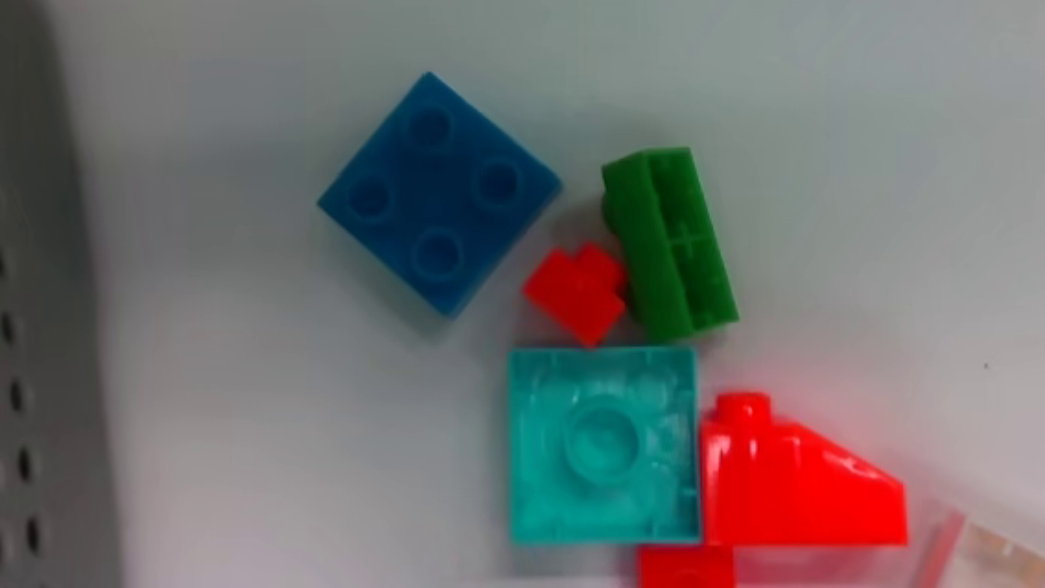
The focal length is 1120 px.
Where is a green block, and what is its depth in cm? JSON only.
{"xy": [655, 201], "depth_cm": 18.3}
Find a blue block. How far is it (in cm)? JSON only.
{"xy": [441, 192], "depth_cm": 19.1}
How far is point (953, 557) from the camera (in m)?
0.177
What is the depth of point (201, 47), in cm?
20.8
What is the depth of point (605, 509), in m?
0.184
